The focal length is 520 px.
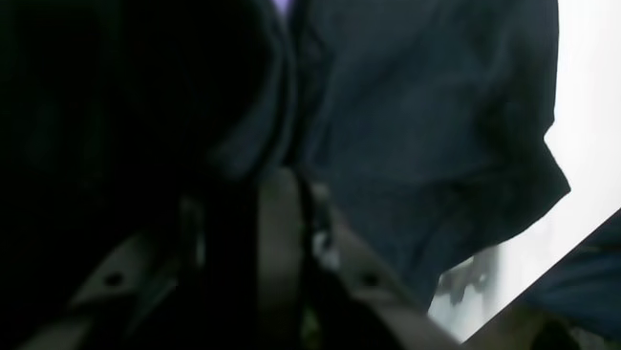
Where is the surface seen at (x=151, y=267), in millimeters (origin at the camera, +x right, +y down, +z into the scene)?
(-28, 16, 86)

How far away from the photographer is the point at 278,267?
9.7cm

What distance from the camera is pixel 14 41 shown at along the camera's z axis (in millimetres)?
124

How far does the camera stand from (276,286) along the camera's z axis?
96mm

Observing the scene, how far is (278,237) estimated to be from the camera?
0.324ft

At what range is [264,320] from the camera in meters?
0.096

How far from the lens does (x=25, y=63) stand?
0.126 meters

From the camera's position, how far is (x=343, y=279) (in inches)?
3.36

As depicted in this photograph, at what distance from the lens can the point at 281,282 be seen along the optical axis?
0.096m

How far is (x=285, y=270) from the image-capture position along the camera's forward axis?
0.097 meters
